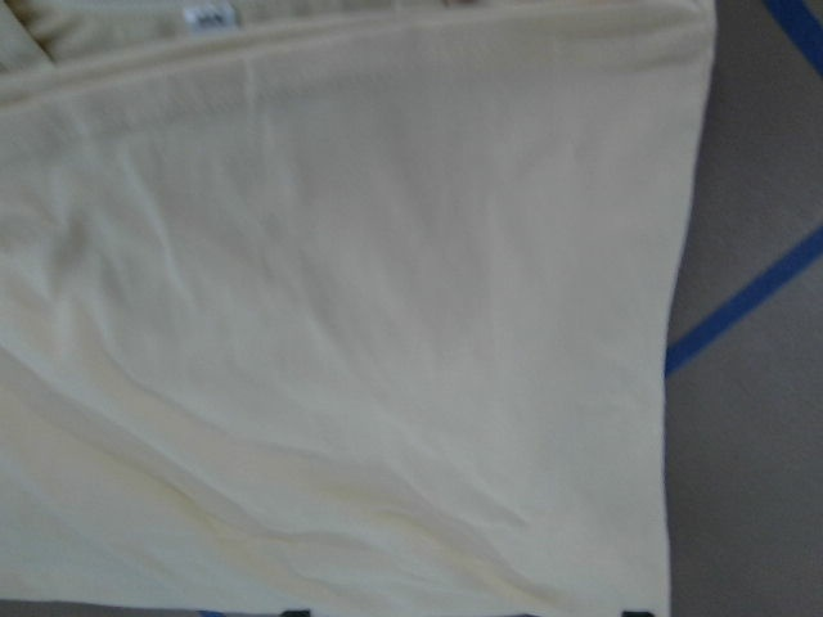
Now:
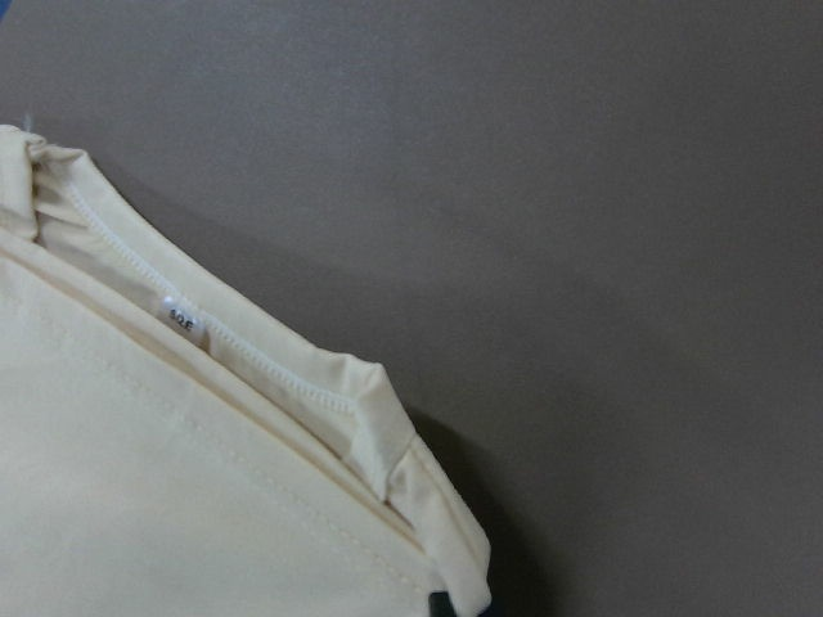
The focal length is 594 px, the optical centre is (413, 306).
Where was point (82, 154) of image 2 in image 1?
out of view
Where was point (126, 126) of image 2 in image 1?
out of view
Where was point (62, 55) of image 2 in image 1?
out of view
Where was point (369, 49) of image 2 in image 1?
out of view
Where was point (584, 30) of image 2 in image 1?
out of view
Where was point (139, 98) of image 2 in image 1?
out of view
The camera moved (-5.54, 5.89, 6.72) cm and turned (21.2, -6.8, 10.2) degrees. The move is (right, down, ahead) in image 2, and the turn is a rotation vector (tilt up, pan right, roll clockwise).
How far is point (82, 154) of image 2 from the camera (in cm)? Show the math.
Match in image 1: out of view, so can't triangulate
Depth ~ 22.5 cm
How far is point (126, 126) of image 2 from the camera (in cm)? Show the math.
Match in image 1: out of view, so can't triangulate
Depth ~ 22.4 cm
